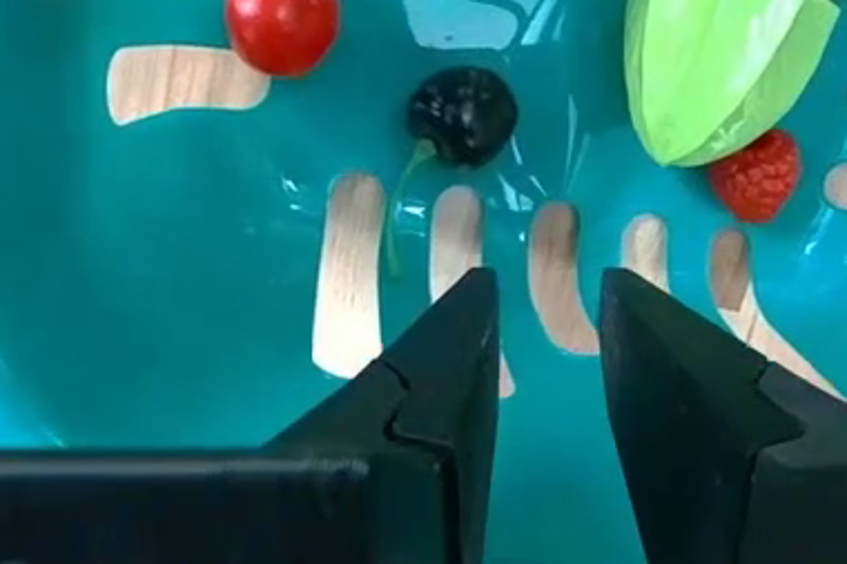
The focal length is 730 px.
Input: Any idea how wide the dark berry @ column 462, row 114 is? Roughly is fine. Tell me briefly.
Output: I'd estimate 25 millimeters.
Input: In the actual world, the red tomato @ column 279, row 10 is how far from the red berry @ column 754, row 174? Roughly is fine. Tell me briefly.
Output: Around 119 millimeters.
